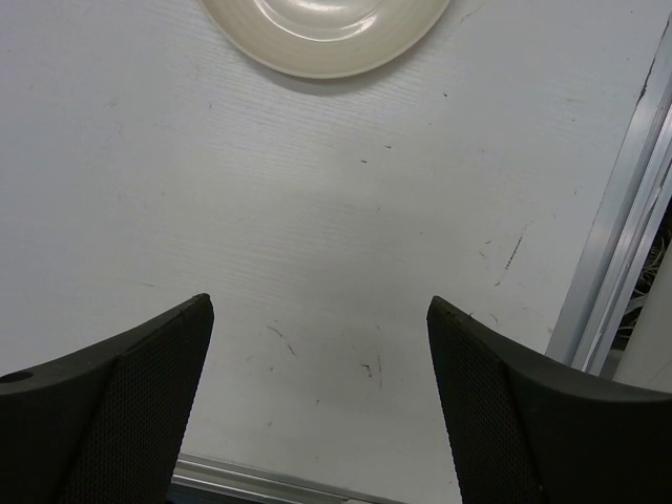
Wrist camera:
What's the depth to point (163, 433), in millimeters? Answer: 107mm
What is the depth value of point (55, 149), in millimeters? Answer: 333mm
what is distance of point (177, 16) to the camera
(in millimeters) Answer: 307mm
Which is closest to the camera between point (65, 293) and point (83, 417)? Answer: point (83, 417)
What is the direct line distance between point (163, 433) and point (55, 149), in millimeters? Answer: 322mm
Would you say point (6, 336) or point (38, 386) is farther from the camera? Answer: point (6, 336)
